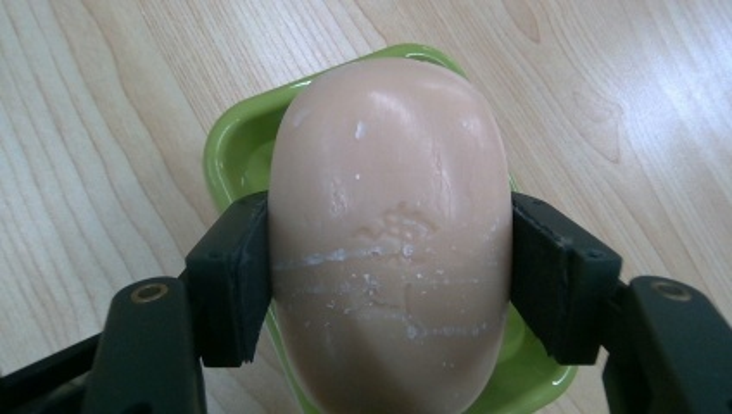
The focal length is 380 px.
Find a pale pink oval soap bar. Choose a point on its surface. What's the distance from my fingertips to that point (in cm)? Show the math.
Where the fingertips would meet: pixel (395, 228), depth ≈ 11.2 cm
Pale pink oval soap bar: pixel (389, 194), depth ≈ 7.6 cm
Forward = object depth − fingertip depth = 7.6 − 11.2 = -3.6 cm
Right of the fingertips ≈ -0.4 cm
Down from the fingertips ≈ -0.9 cm
Distance = √(forward² + right² + down²) = √((-3.6)² + (-0.4)² + (-0.9)²) = 3.7 cm
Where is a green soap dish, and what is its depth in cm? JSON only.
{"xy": [529, 380], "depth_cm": 12.7}
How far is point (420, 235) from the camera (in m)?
0.076
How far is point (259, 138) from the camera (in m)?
0.131
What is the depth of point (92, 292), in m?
0.139
